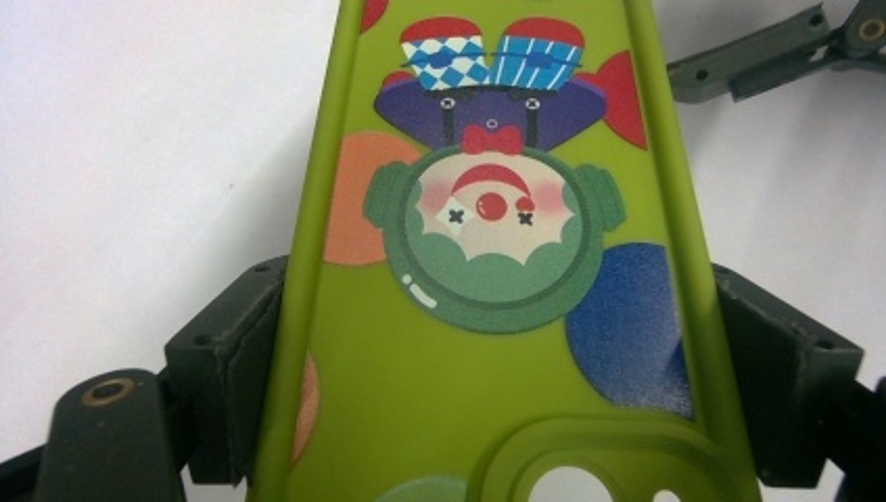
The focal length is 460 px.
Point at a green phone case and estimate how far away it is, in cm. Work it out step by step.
Pixel: (500, 352)
Opposite edges: (293, 251), (705, 251)
Apparent size = 705 - 293 = 412 px
Physical size ~ 6.8 cm
Distance from the camera = focal length * physical size / apparent size = 460 * 6.8 / 412 = 7.6 cm
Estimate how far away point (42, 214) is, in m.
0.164
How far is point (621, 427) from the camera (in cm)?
6.3
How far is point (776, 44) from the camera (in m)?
0.117
